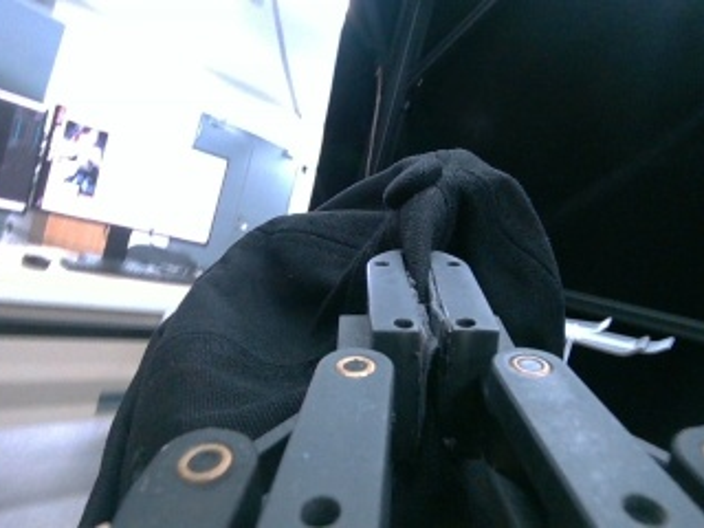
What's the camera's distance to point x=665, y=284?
About 1.17 meters.
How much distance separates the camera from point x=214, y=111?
About 2.26 meters.
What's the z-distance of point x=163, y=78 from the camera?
About 2.08 meters.
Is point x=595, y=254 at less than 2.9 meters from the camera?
Yes.
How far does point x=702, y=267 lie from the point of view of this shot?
About 1.11 meters.
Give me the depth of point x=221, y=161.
About 2.05 meters.
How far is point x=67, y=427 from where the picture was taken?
About 1.93 meters.
